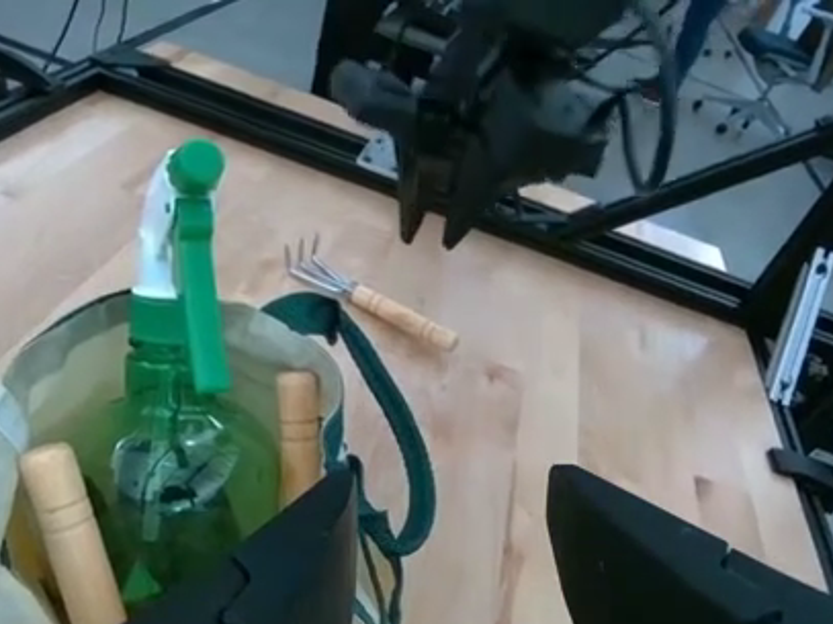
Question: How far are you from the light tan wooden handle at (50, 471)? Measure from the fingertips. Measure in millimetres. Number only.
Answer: 165

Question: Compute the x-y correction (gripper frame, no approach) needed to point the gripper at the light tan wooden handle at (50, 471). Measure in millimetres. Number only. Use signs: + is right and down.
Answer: (-122, 50)

